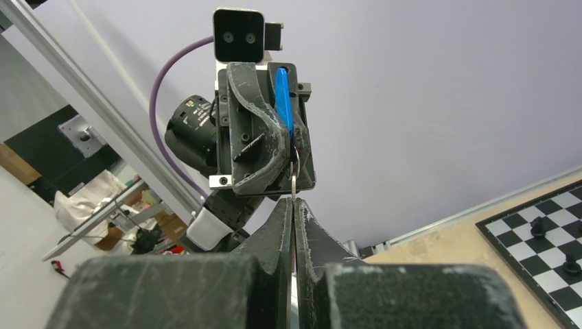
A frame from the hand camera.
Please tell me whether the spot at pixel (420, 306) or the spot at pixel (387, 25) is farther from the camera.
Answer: Probably the spot at pixel (387, 25).
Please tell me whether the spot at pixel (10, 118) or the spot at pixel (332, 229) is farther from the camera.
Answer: Probably the spot at pixel (10, 118).
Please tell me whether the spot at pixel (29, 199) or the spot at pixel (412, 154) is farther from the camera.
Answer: Probably the spot at pixel (29, 199).
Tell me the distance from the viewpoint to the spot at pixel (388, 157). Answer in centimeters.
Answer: Somewhere near 72.6 centimetres.
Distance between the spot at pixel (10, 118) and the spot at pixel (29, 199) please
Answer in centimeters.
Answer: My estimate is 99.9 centimetres.
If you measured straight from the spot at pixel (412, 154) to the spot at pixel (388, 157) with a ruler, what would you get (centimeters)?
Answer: Around 5.9 centimetres.
